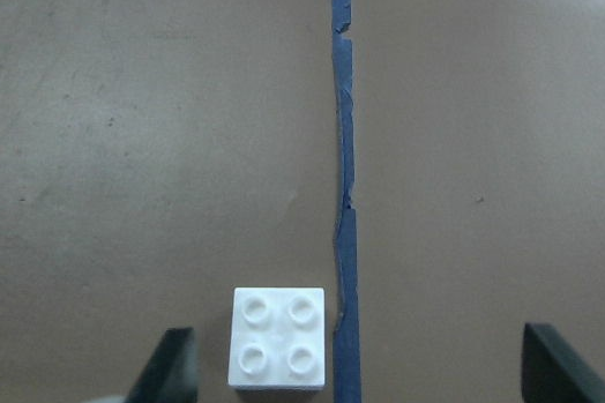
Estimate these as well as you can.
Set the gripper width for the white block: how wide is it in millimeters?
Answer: My estimate is 31 mm.
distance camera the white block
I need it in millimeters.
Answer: Close to 177 mm.
